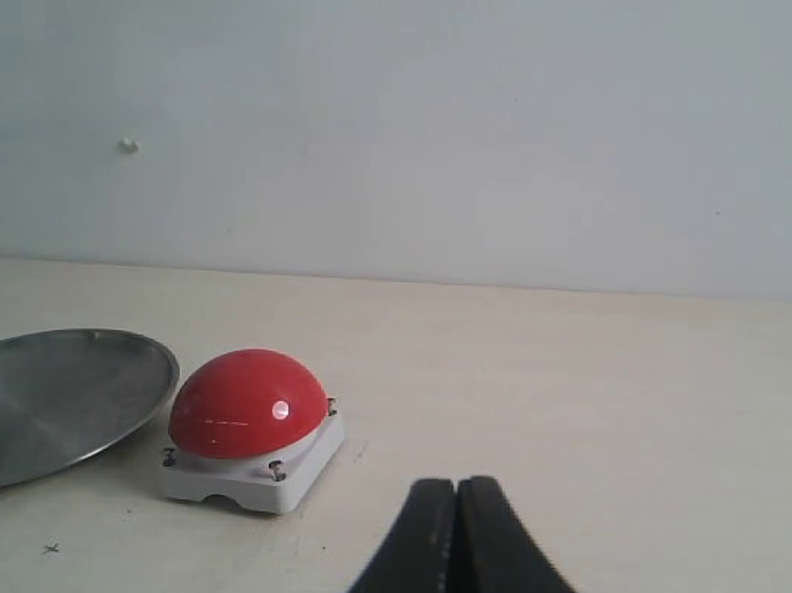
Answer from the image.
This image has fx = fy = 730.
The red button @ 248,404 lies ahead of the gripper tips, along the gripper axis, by 0.266 m.
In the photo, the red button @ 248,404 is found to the left of the gripper.
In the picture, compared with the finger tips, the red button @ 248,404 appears higher.
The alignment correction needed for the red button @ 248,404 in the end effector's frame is 0.109 m to the left and 0.109 m down.
